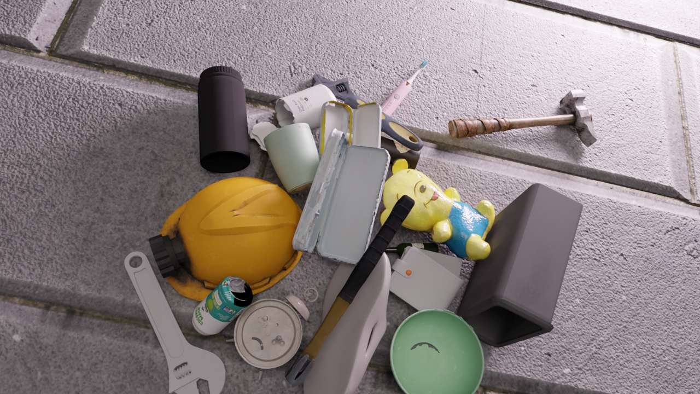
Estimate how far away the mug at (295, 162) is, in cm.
88.5
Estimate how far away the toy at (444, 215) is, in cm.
90.1
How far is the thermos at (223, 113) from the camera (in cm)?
91.3
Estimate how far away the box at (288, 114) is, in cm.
93.9
